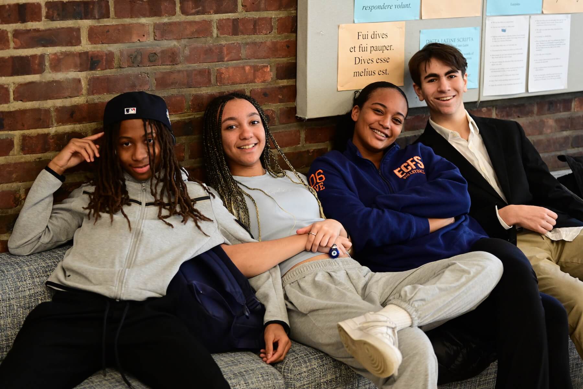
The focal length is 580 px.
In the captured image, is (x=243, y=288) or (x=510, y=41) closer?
(x=243, y=288)

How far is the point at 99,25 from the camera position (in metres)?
1.99

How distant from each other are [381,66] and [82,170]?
133 cm

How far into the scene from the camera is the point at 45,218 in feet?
6.08

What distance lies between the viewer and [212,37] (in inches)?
86.8

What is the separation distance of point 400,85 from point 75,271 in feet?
5.28

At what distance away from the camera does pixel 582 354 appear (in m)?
2.00

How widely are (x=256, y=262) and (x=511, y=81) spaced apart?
1760 millimetres

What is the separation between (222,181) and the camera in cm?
215

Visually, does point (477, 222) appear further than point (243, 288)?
Yes

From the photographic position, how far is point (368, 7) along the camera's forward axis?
2457 mm

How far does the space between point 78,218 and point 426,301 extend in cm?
114

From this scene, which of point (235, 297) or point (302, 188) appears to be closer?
point (235, 297)

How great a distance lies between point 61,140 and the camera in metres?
2.01

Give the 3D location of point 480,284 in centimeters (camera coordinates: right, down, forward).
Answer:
(57, 27, 178)

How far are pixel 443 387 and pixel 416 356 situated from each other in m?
0.40

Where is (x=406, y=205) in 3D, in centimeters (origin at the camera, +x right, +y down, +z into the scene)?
(42, 4, 215)

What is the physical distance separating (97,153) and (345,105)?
3.51 feet

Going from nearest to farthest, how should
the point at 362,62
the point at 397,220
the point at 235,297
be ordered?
1. the point at 235,297
2. the point at 397,220
3. the point at 362,62

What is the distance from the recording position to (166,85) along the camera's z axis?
2152 millimetres

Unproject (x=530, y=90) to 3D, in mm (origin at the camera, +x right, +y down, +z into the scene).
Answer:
(1224, -533, 2984)

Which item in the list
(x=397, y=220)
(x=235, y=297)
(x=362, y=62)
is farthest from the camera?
(x=362, y=62)

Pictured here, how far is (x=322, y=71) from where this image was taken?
7.91ft
